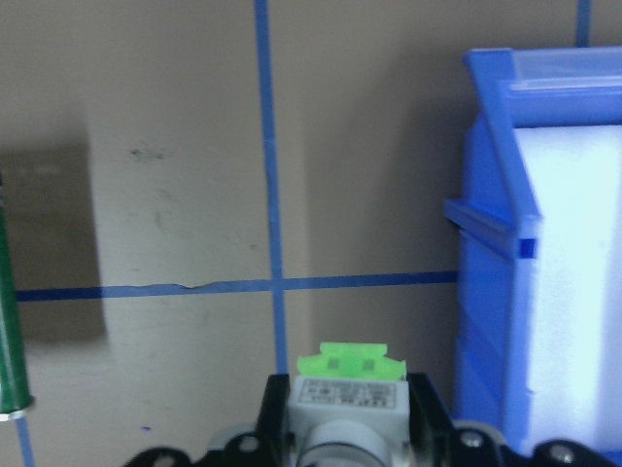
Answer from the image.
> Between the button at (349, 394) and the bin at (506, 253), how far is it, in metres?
0.173 m
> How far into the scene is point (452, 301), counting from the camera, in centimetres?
37.5 cm
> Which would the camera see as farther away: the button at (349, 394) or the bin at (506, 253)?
the bin
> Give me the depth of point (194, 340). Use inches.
15.1 in
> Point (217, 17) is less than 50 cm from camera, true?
yes
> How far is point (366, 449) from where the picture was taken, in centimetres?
12.3 cm
